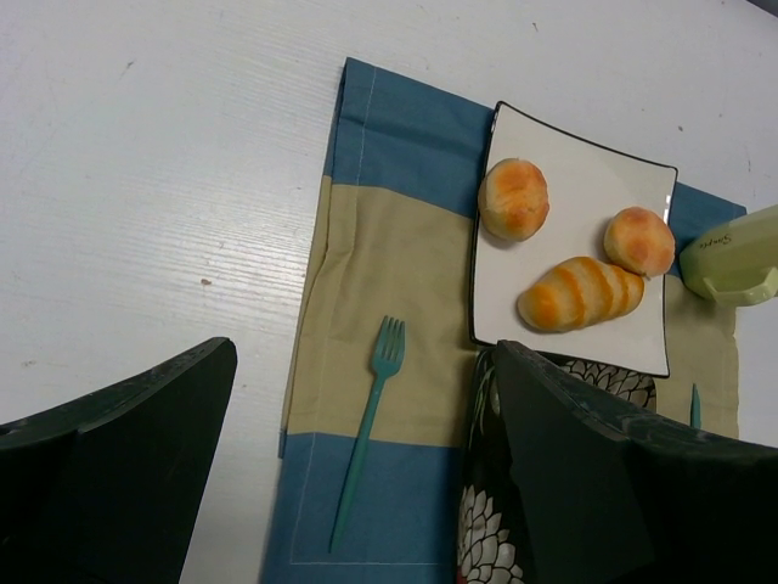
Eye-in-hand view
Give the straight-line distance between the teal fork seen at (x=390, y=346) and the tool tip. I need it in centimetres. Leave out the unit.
22.9
